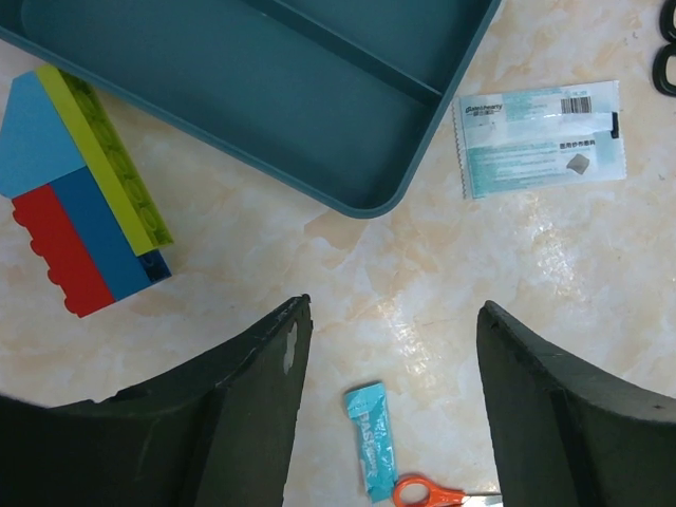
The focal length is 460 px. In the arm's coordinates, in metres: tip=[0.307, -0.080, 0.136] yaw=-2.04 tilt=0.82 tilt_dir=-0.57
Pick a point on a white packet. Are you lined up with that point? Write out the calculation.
White packet: pixel (539, 139)
Going straight down, the gripper lands at: (368, 276)
Offset right in the image ≈ 0.102 m
Offset up in the image ≈ 0.081 m
Image right, in the arm's axes = (cos(yaw), sin(yaw)) = (cos(-2.04), sin(-2.04)) = (-0.452, -0.892)
Image up, in the arm's axes = (-sin(yaw), cos(yaw)) = (0.892, -0.452)
Move = offset right * image right + offset up * image up = 0.102 * (-0.452, -0.892) + 0.081 * (0.892, -0.452) = (0.026, -0.128) m
Goal = tip + move = (0.307, -0.080) + (0.026, -0.128) = (0.333, -0.208) m
Length of the move = sqrt(0.026^2 + (-0.128)^2) = 0.131 m
Lined up (within 0.02 m)? 0.131 >= 0.02, so no
